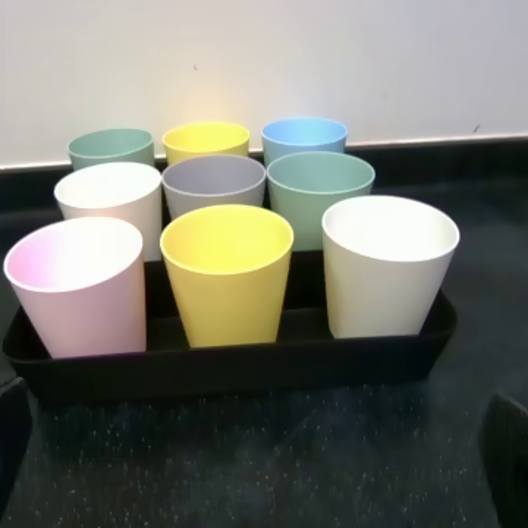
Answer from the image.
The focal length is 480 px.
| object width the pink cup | 6.8 cm |
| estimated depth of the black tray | 28.0 cm |
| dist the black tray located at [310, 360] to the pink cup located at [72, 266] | 16.1 cm |
